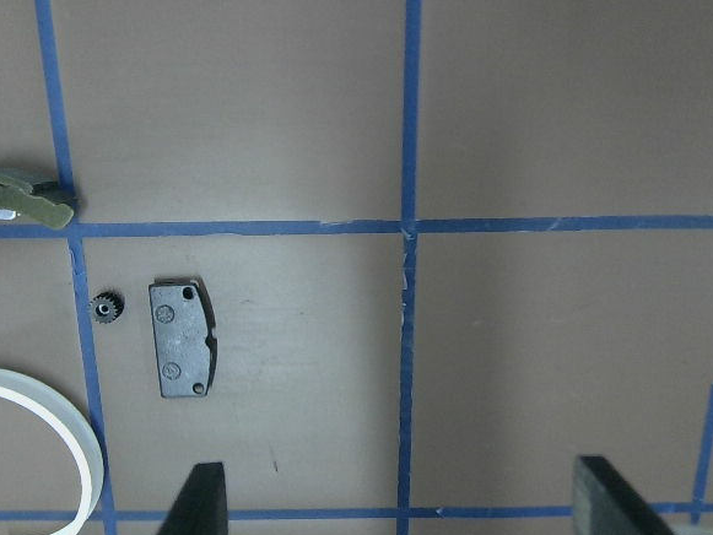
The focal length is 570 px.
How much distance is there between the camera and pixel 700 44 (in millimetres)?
378

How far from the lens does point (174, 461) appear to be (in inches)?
17.81

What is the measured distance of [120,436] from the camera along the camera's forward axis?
446mm

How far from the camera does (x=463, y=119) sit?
389 mm

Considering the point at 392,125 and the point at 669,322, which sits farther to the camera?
the point at 669,322

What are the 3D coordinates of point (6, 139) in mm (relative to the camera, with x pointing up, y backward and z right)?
(88, -389, -241)

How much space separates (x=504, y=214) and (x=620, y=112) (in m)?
0.102

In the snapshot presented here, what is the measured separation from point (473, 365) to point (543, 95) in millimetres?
200

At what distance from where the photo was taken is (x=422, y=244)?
16.17 inches

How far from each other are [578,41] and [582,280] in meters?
0.165

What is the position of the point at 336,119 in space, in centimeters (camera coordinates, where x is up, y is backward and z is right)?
(10.1, -38.8, -1.3)

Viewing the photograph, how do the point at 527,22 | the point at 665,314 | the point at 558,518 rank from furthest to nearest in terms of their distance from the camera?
1. the point at 558,518
2. the point at 665,314
3. the point at 527,22

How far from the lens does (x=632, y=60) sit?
380mm

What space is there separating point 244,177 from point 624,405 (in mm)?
336

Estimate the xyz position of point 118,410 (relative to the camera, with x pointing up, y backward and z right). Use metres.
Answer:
(-0.111, -0.441, -0.185)

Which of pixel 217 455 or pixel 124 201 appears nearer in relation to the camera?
pixel 124 201

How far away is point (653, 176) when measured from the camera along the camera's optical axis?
1.313 ft

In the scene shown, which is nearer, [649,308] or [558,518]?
[649,308]

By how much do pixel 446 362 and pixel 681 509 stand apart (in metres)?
0.239

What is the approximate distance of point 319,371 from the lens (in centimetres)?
43.4

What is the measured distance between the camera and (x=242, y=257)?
41.1 cm

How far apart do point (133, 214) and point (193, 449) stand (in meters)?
0.191

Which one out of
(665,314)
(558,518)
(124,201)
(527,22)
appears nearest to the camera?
(527,22)
